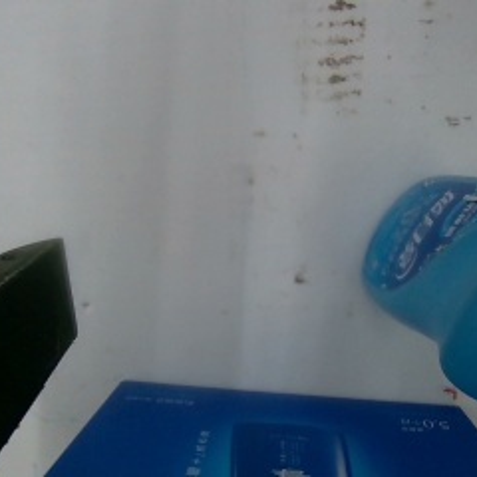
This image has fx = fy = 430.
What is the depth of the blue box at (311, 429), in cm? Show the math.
Real span: about 24.2 cm
Opposite edges: (84, 429), (474, 429)
Apparent span = 474 - 84 = 390 px
Depth = focal length * real span / apparent span = 430 * 24.2 / 390 = 26.7 cm
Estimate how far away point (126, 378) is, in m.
0.318
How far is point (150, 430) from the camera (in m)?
0.256
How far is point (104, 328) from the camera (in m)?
0.314
